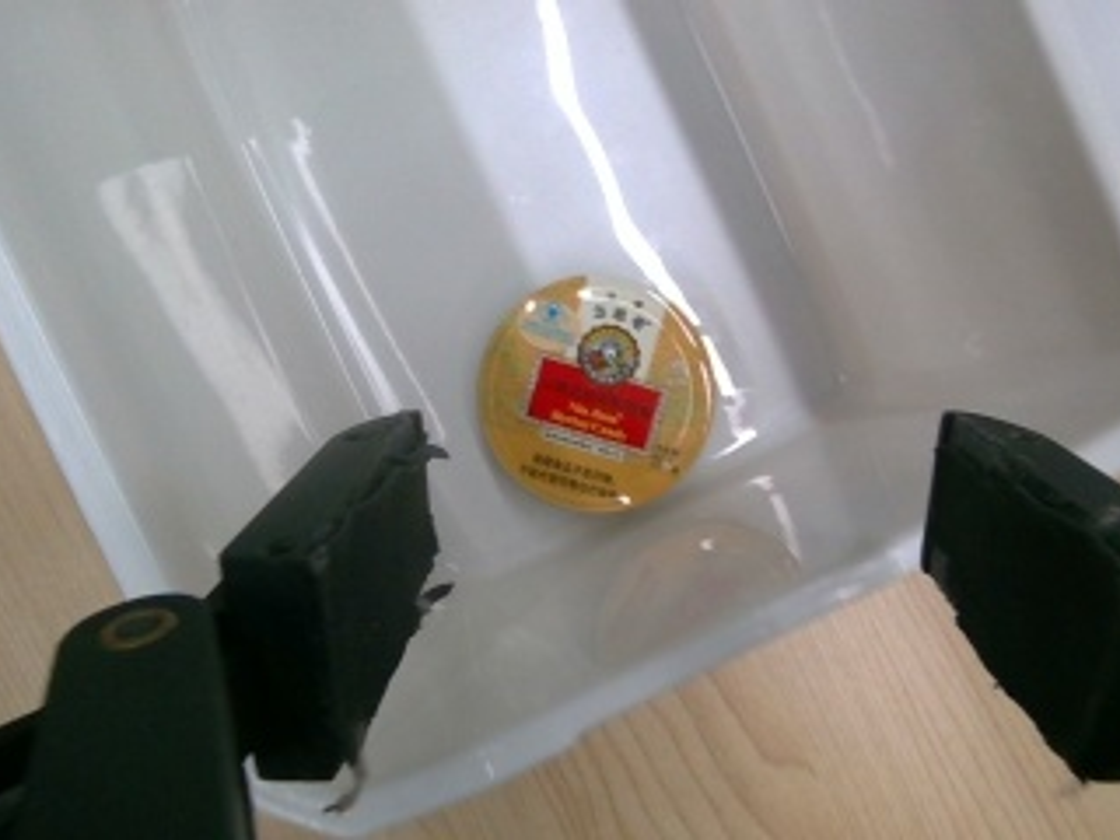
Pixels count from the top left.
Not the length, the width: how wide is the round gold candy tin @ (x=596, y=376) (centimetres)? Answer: About 6.7 centimetres, judging by the image.
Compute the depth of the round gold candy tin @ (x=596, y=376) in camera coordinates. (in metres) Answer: 0.220 metres or so.
